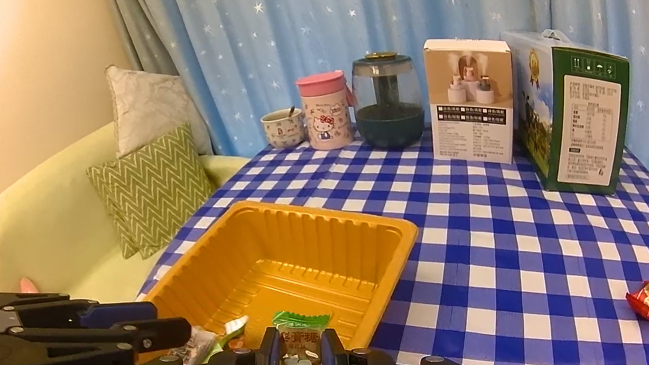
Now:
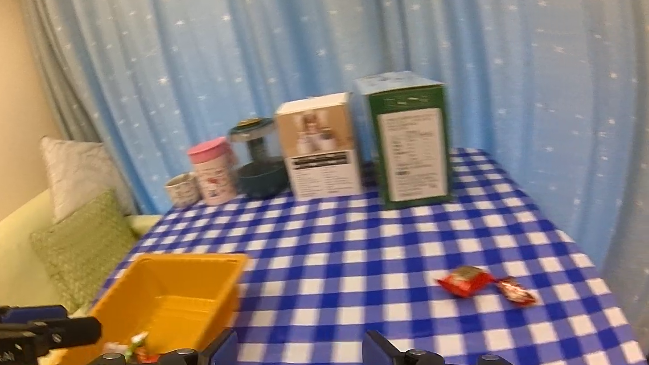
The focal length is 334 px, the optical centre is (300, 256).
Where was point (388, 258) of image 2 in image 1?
[565, 253]
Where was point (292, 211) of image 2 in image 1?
[431, 171]
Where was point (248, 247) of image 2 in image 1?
[382, 208]
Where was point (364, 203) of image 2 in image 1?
[518, 175]
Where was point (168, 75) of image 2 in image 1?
[264, 3]
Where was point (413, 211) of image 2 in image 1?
[577, 199]
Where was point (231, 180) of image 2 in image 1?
[348, 122]
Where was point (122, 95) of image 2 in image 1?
[206, 24]
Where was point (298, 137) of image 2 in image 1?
[451, 81]
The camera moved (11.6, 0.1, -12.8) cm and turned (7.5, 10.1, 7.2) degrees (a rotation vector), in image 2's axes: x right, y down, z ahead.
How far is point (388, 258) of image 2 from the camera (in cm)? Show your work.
In image 1: (565, 253)
Lens distortion: too large to triangulate
Depth by eye ≈ 45.5 cm
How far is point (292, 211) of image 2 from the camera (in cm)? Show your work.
In image 1: (431, 171)
Lens distortion: too large to triangulate
Depth by eye ≈ 63.7 cm
